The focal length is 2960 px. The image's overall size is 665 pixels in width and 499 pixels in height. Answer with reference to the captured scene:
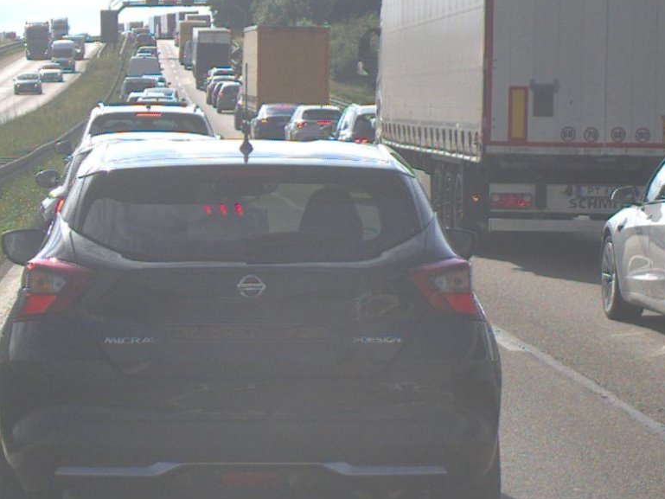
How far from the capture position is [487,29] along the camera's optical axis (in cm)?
3252

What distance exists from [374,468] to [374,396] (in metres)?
0.23

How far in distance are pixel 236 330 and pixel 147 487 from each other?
0.59 metres

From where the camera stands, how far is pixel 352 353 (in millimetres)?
9598

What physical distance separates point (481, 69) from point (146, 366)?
78.4 ft

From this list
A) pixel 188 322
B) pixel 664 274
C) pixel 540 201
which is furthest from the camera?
pixel 540 201

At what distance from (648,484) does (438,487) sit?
319 cm

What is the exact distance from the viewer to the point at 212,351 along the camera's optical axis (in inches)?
386

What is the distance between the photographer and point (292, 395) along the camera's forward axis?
9719mm

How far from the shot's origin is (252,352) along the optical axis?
9793 mm

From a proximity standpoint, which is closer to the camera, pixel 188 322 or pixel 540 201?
pixel 188 322

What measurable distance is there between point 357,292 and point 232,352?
458mm

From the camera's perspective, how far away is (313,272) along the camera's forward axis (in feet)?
31.6

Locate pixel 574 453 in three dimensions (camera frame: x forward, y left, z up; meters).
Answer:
(13.84, -1.12, -0.94)

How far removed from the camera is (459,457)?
9677 mm

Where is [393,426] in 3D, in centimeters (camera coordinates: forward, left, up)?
(974, -20, -58)

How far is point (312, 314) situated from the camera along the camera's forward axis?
9.72 meters

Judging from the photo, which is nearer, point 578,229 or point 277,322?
point 277,322

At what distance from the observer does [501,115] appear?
3079 cm

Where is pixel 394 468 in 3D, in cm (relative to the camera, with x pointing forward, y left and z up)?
(970, -20, -71)

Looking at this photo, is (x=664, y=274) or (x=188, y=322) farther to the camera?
(x=664, y=274)

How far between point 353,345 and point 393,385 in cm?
19

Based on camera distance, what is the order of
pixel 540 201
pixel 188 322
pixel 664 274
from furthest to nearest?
pixel 540 201 → pixel 664 274 → pixel 188 322
